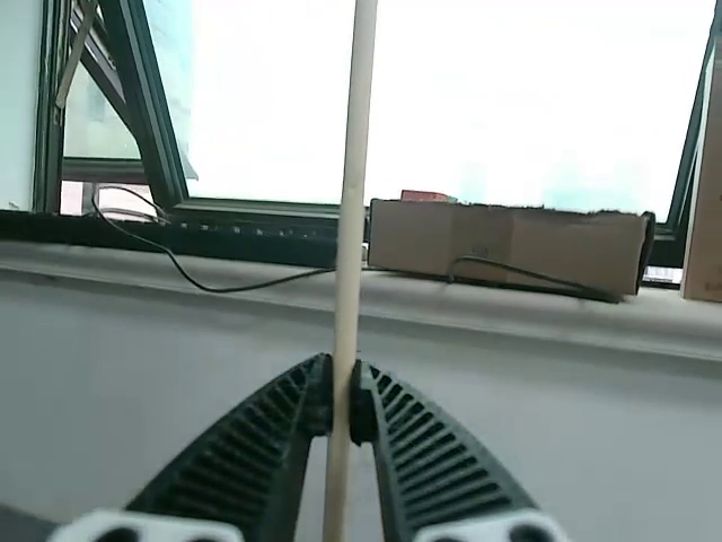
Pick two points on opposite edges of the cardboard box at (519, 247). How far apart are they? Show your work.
True size ≈ 17.3 cm
Endpoints: (370, 239), (648, 254)
Size in pixels = √((648 - 370)² + (254 - 239)²) = 278 px
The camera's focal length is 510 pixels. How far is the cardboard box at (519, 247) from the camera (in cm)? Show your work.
Distance from the camera = focal length × true size / size in pixels = 510 × 17.3 / 278 = 31.7 cm
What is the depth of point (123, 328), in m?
0.457
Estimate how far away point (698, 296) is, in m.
0.361
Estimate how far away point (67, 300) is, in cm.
47.2
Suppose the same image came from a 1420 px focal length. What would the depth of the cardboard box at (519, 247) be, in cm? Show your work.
Distance from the camera = focal length × true size / size in pixels = 1420 × 17.3 / 278 = 88.4 cm
